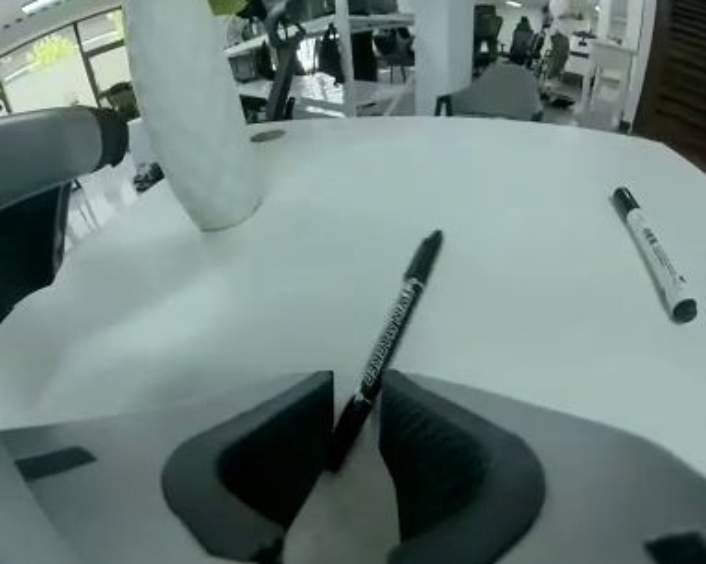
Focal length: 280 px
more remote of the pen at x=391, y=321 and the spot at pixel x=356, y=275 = spot at pixel x=356, y=275
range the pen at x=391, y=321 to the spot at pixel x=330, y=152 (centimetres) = 24.7
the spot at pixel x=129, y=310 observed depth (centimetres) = 15.5
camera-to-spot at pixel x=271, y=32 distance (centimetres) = 91.5
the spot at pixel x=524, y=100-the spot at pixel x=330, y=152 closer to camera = spot at pixel x=330, y=152
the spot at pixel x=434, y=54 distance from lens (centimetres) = 104.8
